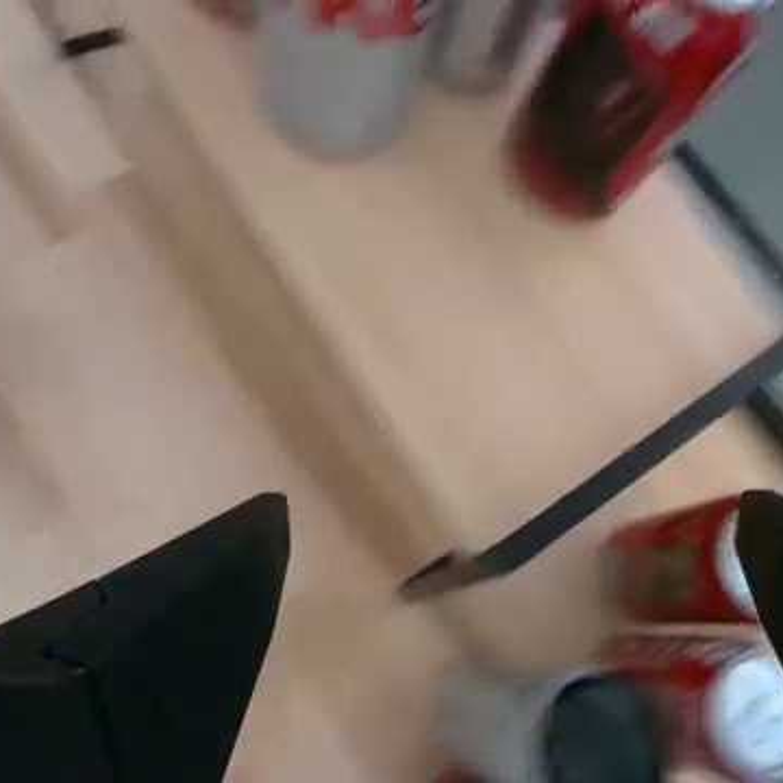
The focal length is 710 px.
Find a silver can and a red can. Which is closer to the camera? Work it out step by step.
Silver can: at (483, 46), depth ≈ 30.6 cm
Red can: at (670, 553), depth ≈ 36.0 cm
Compare the depths: 30.6 < 36.0
Answer: silver can
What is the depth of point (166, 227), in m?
0.428
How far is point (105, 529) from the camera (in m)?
0.369
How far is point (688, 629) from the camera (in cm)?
38.7
